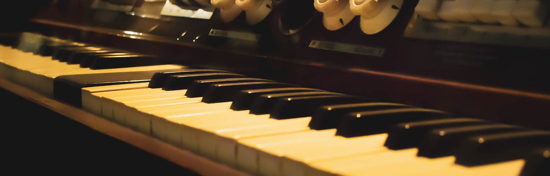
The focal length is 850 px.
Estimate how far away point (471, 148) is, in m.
0.432
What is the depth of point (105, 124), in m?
0.602
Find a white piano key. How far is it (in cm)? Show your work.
Position in the image: (246, 132)
Edge pixels: (201, 145), (310, 118)
Size in pixels = sqrt((310 - 201)**2 + (145 - 118)**2) = 112 px
Physical size ~ 6.5 cm
Depth = focal length * physical size / size in pixels = 850 * 6.5 / 112 = 49.3 cm
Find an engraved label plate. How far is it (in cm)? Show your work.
Position in the image: (347, 48)
Edge pixels: (310, 43), (383, 52)
Size in pixels = sqrt((383 - 310)**2 + (52 - 43)**2) = 74 px
Physical size ~ 5.3 cm
Depth = focal length * physical size / size in pixels = 850 * 5.3 / 74 = 60.9 cm
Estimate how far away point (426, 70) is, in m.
0.552
